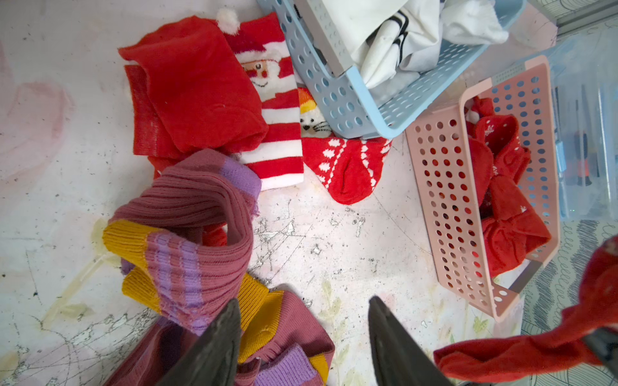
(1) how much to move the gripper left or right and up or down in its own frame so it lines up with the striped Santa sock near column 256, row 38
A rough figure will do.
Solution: 2 in to the left, then 4 in up
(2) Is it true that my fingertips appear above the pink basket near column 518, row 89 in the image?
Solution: no
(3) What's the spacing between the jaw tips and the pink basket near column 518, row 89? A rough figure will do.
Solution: ~18 in
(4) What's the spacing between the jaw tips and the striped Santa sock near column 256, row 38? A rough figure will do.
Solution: ~8 in
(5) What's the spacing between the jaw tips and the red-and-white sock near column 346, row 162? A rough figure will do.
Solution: ~7 in
